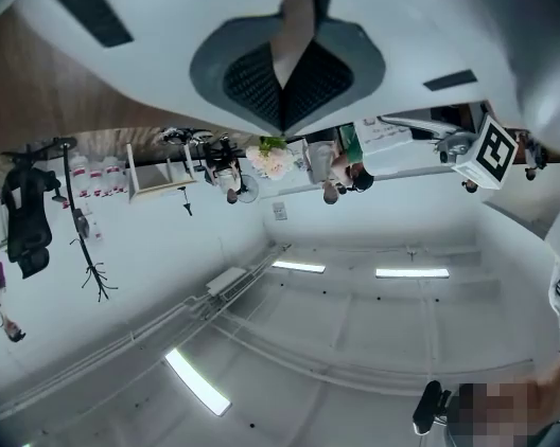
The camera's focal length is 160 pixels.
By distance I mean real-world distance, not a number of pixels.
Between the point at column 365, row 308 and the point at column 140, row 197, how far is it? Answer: 3.86 m.
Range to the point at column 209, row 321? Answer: 2.17 m.
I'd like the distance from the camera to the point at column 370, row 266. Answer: 3.13 m.
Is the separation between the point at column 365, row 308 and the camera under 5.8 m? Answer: Yes.
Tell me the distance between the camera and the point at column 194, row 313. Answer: 2.47 m.
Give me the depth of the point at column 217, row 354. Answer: 2.14 m.
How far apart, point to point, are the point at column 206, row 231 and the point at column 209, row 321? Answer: 1.82 m.
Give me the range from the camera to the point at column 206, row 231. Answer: 3.27 m.
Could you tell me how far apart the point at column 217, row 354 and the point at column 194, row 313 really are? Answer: 0.82 m.
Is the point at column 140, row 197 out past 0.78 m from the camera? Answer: Yes.
